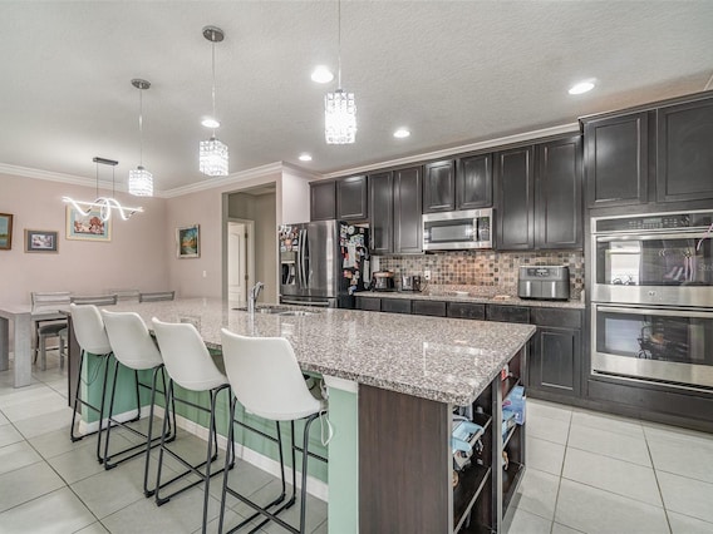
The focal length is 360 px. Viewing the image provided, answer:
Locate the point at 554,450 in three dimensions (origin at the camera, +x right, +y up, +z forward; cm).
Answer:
(130, -121, 245)

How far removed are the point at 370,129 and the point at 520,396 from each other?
2729 millimetres

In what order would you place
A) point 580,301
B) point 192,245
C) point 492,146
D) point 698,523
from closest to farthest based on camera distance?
point 698,523 < point 580,301 < point 492,146 < point 192,245

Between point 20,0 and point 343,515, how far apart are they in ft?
9.31

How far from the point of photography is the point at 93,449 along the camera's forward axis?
93.1 inches

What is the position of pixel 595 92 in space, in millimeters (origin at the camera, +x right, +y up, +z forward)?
(1858, 1366, 2906)

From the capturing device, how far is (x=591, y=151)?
3064 mm

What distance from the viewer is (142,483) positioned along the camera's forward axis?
6.50 ft

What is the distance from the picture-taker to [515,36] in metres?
2.18

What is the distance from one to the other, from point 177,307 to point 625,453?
3.37 meters

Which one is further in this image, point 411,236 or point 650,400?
point 411,236

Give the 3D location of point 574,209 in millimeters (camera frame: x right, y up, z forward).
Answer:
(1933, 510, 3313)

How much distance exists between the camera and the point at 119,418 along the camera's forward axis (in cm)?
268

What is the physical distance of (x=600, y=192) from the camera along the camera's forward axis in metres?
3.02

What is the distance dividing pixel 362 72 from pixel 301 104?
2.24 feet

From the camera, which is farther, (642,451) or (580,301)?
(580,301)

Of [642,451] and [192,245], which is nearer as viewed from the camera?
[642,451]

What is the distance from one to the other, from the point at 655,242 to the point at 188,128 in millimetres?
4063

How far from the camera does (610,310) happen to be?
296 cm

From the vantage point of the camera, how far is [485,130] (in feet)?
12.1

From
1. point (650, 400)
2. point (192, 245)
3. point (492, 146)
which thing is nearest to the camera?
point (650, 400)

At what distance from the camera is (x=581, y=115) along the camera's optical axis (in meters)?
3.35

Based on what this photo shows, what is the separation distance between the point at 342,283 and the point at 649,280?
2.82 meters
